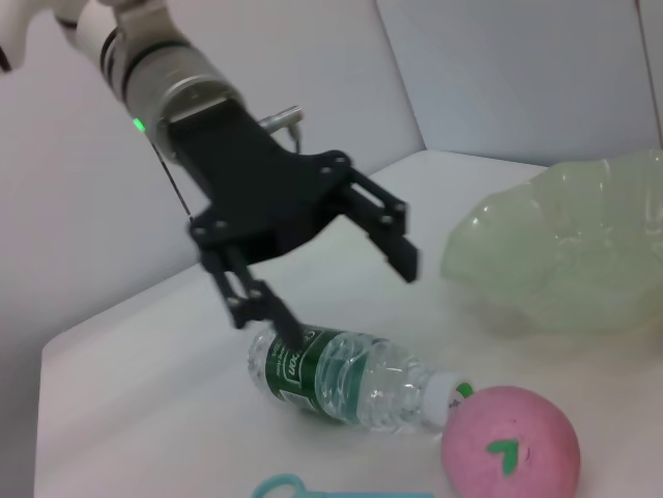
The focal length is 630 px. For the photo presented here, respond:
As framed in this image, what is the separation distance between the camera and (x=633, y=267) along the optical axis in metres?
0.479

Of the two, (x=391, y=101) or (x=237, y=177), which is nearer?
(x=237, y=177)

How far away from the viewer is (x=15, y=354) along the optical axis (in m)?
0.813

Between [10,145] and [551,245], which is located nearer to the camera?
[551,245]

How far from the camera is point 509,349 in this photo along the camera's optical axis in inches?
17.69

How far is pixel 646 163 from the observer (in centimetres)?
51.0

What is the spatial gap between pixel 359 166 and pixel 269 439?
0.552 m

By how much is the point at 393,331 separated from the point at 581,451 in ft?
0.669

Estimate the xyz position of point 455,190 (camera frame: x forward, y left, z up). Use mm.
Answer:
(760, -142, 73)

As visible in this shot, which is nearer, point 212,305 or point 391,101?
point 212,305

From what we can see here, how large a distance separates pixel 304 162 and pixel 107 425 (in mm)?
356

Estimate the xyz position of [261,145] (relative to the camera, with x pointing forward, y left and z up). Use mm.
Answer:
(339, 42, 57)

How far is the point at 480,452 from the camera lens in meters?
0.305

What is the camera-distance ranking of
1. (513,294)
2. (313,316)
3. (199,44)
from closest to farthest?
(513,294)
(313,316)
(199,44)

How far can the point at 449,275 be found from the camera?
468 millimetres

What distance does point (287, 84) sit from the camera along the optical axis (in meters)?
0.869

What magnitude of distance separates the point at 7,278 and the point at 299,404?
52.3 centimetres

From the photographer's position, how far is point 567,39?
613 millimetres

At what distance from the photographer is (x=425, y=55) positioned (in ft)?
2.727

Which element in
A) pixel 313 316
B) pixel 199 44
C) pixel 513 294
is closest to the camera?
pixel 513 294

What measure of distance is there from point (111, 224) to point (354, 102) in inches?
14.83

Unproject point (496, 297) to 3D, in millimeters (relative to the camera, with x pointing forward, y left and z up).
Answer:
(437, -110, -32)

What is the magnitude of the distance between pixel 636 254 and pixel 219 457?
35.2 cm
